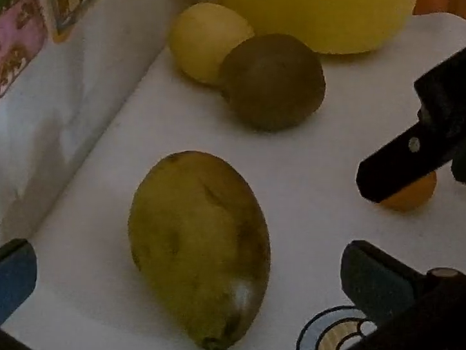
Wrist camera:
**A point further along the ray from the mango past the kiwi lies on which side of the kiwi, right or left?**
right

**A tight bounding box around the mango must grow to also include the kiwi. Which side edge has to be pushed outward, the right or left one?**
right

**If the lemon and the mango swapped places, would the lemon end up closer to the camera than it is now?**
yes

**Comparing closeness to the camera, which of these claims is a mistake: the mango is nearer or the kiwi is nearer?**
the kiwi is nearer

